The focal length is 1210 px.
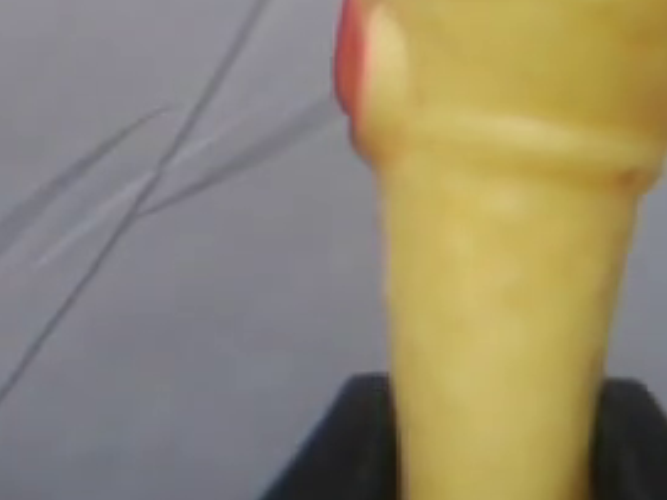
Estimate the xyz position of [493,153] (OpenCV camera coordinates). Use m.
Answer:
(0.013, -0.008, 0.097)

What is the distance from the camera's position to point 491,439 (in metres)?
0.100

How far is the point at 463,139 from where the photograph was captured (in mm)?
97

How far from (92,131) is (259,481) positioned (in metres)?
0.157

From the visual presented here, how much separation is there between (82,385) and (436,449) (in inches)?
13.09

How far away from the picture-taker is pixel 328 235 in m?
0.420

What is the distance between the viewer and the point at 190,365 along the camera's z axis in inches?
16.87

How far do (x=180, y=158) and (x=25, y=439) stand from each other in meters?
0.110

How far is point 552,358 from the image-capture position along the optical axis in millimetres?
101

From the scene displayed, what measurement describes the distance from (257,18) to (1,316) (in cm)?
12.2

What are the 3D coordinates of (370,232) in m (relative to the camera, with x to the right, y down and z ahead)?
(0.013, -0.006, 0.425)

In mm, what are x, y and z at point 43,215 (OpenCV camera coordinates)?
(-87, -11, 383)

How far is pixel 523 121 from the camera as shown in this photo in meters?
0.096

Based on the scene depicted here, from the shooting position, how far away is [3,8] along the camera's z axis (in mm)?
347

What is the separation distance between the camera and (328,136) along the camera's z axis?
400 millimetres

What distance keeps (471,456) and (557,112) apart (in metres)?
0.029

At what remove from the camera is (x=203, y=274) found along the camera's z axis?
41.1 centimetres
